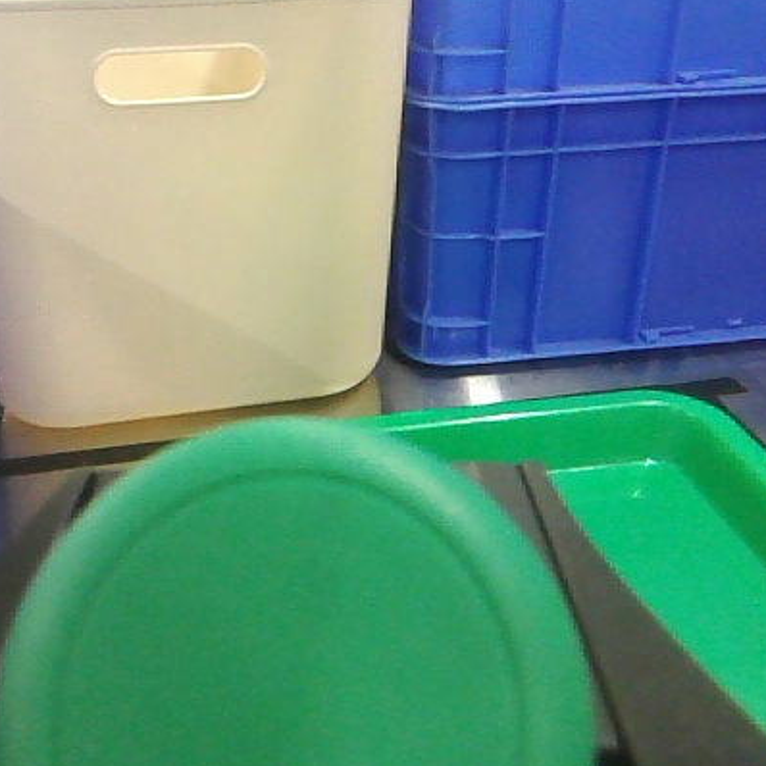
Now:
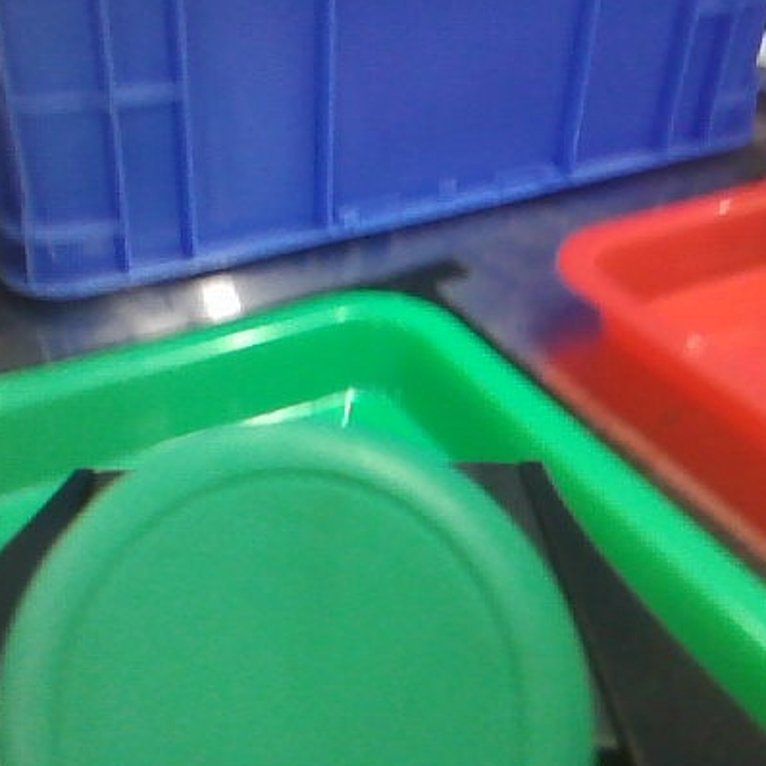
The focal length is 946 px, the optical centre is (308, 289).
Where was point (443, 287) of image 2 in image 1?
[723, 397]
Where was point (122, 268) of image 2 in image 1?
[481, 352]
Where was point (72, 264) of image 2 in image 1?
[448, 345]
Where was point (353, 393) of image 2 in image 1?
[648, 460]
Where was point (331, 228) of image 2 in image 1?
[636, 341]
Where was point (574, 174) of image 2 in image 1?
out of view
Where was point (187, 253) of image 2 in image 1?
[527, 347]
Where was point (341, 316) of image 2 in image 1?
[643, 402]
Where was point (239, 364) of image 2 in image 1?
[573, 426]
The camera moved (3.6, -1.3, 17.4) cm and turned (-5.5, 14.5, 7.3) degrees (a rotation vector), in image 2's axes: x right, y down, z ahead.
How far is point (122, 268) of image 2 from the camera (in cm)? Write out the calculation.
Match in image 1: (481, 352)
Lens distortion: small
Corrected for the turn = (481, 352) rotated by (5.5, -14.5, -7.3) degrees = (241, 254)
Disparity in x = 241 − 122 = 119 px
Pixels from centre = 241 − 308 = -67 px
Depth = (focal length × move right − pixels from centre × move ahead) ÷ disparity = (946 × 3.6 − (-67) × 17.4) ÷ 119 = (3405.6 − (-1165.8)) ÷ 119 = 4571.4 ÷ 119 = 38.4 cm
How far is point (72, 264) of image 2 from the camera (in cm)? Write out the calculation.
Match in image 1: (448, 345)
Lens distortion: small
Corrected for the turn = (448, 345) rotated by (5.5, -14.5, -7.3) degrees = (208, 251)
Disparity in x = 208 − 72 = 136 px
Pixels from centre = 208 − 308 = -100 px
Depth = (focal length × move right − pixels from centre × move ahead) ÷ disparity = (946 × 3.6 − (-100) × 17.4) ÷ 136 = (3405.6 − (-1740)) ÷ 136 = 5145.6 ÷ 136 = 37.8 cm
